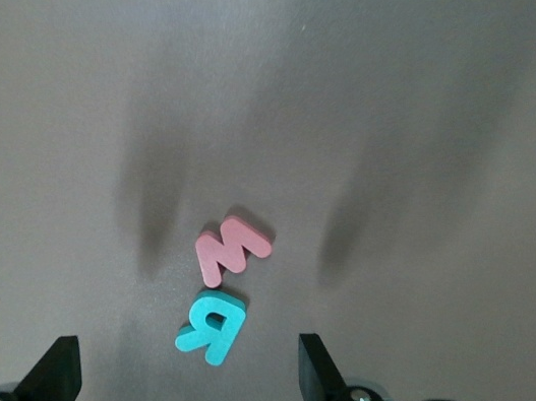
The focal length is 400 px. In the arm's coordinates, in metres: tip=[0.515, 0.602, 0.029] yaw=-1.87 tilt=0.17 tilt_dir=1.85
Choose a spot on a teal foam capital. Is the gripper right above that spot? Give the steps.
Teal foam capital: pixel (213, 327)
Where the gripper would land: (199, 313)
Offset right in the picture ≈ 0.005 m
Offset up in the picture ≈ -0.007 m
Picture right, in the arm's axes = (cos(yaw), sin(yaw)) = (cos(-1.87), sin(-1.87)) = (-0.295, -0.956)
Picture up, in the arm's axes = (-sin(yaw), cos(yaw)) = (0.956, -0.295)
Move = offset right × picture right + offset up × picture up = 0.005 × (-0.295, -0.956) + (-0.007) × (0.956, -0.295) = (-0.008, -0.003) m
New position = tip + move = (0.515, 0.602) + (-0.008, -0.003) = (0.507, 0.599) m
Distance to move = √((-0.008)² + (-0.003)²) = 0.009 m
Lined up (within 0.02 m)? 0.009 < 0.02, so yes
